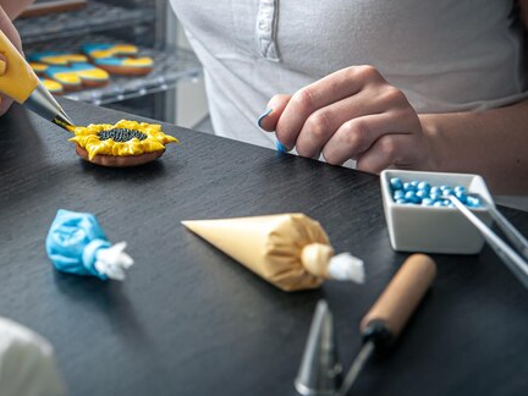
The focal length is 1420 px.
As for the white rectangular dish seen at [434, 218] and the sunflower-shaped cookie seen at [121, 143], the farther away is the sunflower-shaped cookie.
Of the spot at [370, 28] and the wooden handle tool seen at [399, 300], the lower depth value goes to the wooden handle tool seen at [399, 300].
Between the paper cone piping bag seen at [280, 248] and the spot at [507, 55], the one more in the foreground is the paper cone piping bag seen at [280, 248].
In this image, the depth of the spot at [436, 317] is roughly 75.1cm.
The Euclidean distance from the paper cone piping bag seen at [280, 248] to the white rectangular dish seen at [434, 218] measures 9.9cm.
